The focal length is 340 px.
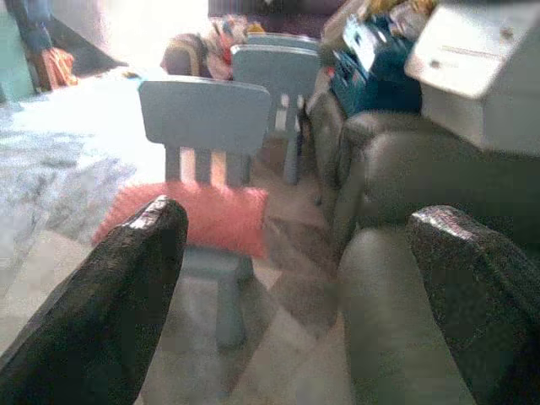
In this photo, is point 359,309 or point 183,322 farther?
point 183,322

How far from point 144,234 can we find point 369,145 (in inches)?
33.74

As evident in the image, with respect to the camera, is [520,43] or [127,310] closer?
[127,310]

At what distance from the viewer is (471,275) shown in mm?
73

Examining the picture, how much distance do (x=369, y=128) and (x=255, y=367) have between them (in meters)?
0.74

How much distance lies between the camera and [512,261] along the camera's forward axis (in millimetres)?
67

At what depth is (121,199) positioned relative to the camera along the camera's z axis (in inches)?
37.12

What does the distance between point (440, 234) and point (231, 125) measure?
92.4 centimetres

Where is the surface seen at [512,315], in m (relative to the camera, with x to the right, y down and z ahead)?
(0.044, 0.022, 0.062)

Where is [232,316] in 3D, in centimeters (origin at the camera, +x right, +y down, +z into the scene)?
(-10.9, 34.2, 94.4)

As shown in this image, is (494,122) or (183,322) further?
(183,322)

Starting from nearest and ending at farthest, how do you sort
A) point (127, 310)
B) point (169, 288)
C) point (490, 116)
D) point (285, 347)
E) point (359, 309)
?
point (127, 310)
point (169, 288)
point (359, 309)
point (490, 116)
point (285, 347)

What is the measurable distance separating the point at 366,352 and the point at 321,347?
0.47 metres

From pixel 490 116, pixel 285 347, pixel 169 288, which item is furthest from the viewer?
pixel 285 347

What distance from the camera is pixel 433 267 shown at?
8.9cm

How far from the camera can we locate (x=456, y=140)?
86.2cm

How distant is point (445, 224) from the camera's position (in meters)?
0.09

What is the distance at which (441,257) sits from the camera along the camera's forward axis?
0.09m

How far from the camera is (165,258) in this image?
0.279 ft

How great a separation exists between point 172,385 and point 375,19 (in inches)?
56.48

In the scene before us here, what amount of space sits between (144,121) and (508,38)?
898 millimetres

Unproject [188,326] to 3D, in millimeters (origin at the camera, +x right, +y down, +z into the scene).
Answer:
(-253, 406, 1033)

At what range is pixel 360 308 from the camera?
25.66 inches
